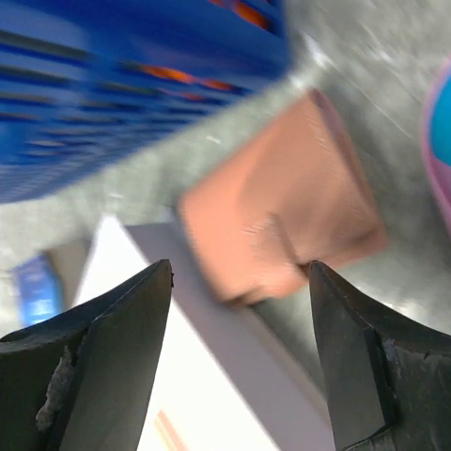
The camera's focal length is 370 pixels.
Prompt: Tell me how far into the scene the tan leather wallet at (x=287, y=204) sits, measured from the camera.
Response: It's 16.4 cm away.

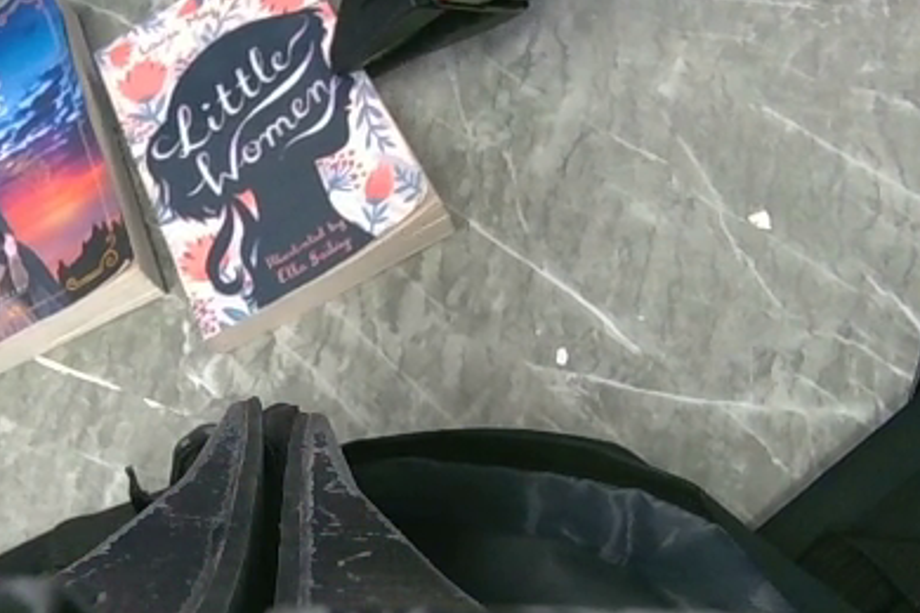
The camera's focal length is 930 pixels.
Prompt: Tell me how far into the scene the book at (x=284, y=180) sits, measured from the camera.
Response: It's 44.5 cm away.

